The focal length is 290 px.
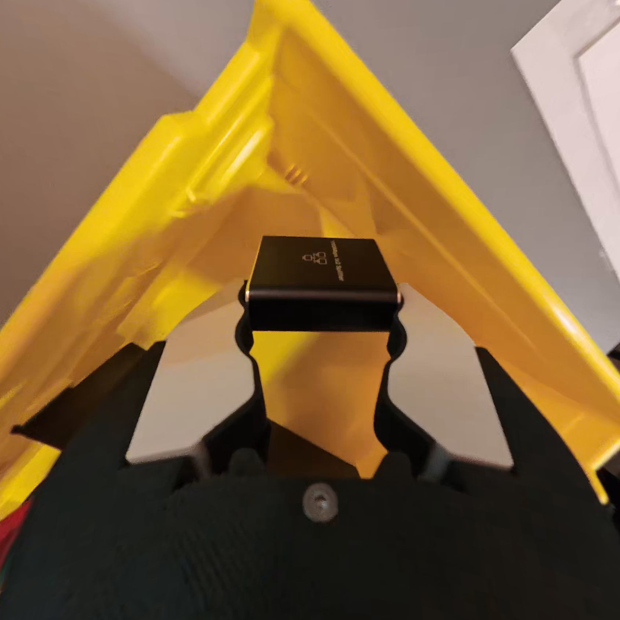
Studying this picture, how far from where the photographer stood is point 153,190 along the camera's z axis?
0.07 m

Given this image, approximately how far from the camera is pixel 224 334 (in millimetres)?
95

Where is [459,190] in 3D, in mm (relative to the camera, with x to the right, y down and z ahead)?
(39, -31, 73)

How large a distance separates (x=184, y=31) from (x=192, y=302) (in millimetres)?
130

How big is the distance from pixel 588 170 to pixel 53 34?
0.30m

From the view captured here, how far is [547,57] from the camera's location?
15.9 cm

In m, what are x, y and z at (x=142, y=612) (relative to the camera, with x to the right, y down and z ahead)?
(-0.022, 0.040, 0.042)

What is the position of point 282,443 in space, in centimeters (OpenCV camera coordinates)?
(-1.7, 8.8, 19.9)

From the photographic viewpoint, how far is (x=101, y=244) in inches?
2.64

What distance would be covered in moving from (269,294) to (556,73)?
0.706 feet

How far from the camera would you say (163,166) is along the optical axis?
64 millimetres

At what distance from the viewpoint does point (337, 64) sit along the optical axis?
0.202 feet

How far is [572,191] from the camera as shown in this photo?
188mm

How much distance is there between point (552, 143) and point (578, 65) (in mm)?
42

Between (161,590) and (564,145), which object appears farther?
(564,145)

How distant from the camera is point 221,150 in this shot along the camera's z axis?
0.284 feet

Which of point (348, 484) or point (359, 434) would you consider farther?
point (359, 434)

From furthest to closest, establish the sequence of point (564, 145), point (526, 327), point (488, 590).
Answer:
point (564, 145)
point (526, 327)
point (488, 590)

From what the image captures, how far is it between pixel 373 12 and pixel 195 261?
0.514ft

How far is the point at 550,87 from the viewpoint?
0.16m

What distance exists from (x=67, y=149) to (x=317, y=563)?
0.620 feet

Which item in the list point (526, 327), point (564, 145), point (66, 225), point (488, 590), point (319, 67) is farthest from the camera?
point (564, 145)
